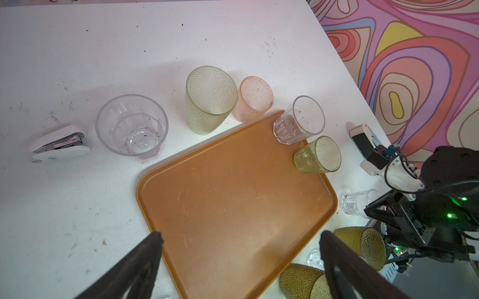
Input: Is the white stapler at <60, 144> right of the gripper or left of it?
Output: left
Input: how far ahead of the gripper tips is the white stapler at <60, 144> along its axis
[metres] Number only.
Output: 0.160
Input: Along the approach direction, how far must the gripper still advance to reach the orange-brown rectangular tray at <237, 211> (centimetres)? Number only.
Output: 17.9
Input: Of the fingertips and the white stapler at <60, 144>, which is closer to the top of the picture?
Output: the white stapler at <60, 144>
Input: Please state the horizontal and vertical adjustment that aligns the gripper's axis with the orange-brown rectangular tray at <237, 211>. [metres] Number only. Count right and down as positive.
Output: [-0.004, 0.163]
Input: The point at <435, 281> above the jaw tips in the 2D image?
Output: no
